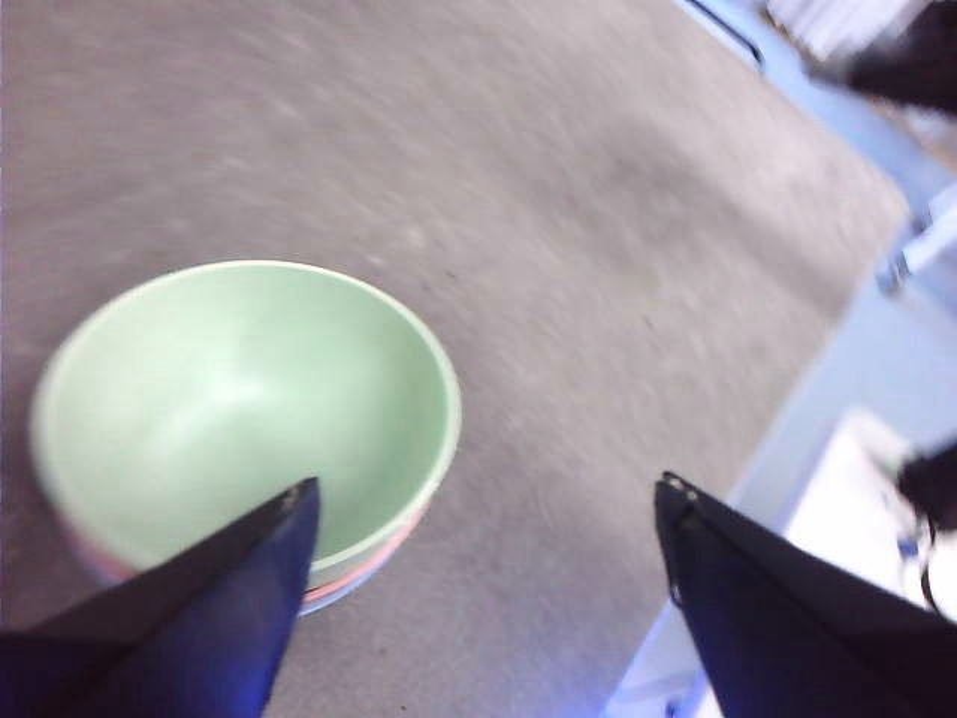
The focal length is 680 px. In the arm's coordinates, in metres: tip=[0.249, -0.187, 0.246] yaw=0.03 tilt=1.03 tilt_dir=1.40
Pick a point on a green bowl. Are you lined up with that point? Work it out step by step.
Green bowl: pixel (241, 395)
Spot straight below the gripper: (332, 710)
Gap right in the picture: about -0.068 m
Gap up in the picture: about 0.132 m
Picture right, in the arm's axes = (cos(yaw), sin(yaw)) = (cos(0.03), sin(0.03)) = (1.000, 0.030)
Picture up, in the arm's axes = (-sin(yaw), cos(yaw)) = (-0.030, 1.000)
Move = gap right * picture right + gap up * picture up = -0.068 * (1.000, 0.030) + 0.132 * (-0.030, 1.000) = (-0.072, 0.130) m
Goal = tip + move = (0.249, -0.187) + (-0.072, 0.130) = (0.177, -0.057) m
Length of the move = sqrt((-0.072)^2 + 0.130^2) = 0.149 m
Lined up (within 0.02 m)? 0.149 >= 0.02, so no
